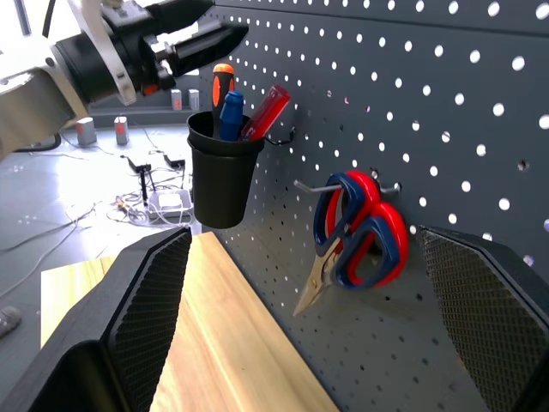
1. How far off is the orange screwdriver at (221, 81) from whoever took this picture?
0.347 meters
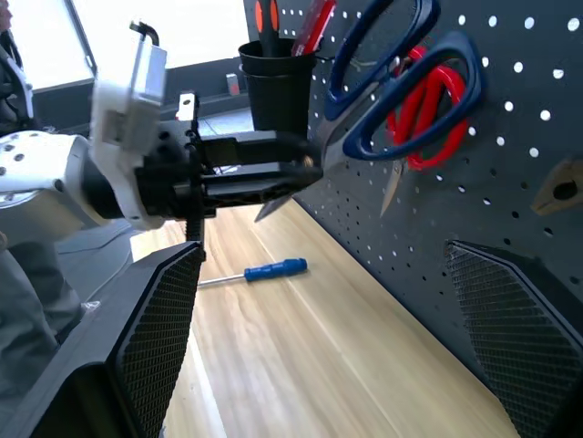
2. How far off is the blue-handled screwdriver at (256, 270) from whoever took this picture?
0.495 meters
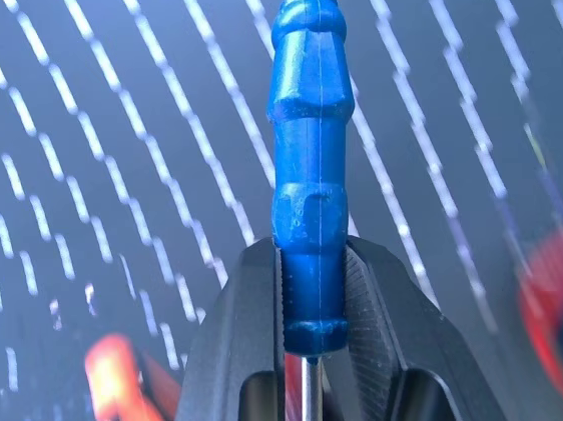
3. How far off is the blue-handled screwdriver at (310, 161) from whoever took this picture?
0.091 meters
